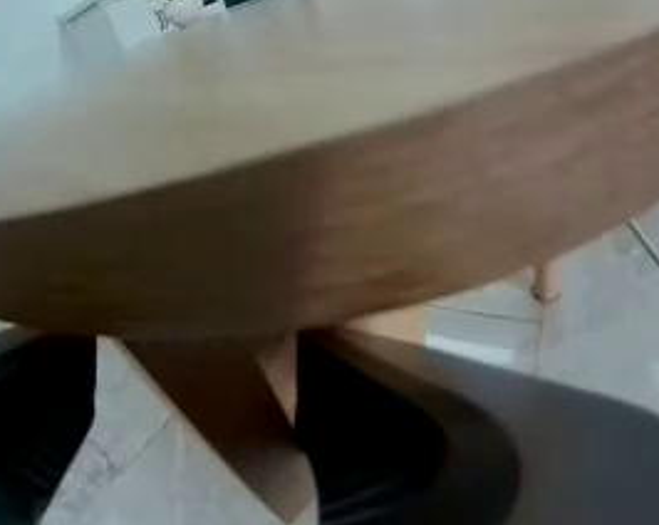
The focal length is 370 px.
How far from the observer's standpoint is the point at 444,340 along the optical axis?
537 millimetres

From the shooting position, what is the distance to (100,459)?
0.457 m

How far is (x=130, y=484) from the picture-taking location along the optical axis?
431mm

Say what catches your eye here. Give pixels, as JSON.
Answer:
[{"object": "tabletop", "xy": [405, 137]}]

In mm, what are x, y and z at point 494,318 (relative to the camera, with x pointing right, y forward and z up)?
(224, 542, -81)

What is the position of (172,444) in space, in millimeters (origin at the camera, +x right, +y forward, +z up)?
(-189, 474, -253)

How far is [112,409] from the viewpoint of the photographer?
1.696 ft

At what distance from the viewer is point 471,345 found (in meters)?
0.522

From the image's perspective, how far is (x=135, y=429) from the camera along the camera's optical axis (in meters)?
0.492

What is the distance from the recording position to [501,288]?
0.573 metres

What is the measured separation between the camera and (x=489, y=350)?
1.679 feet
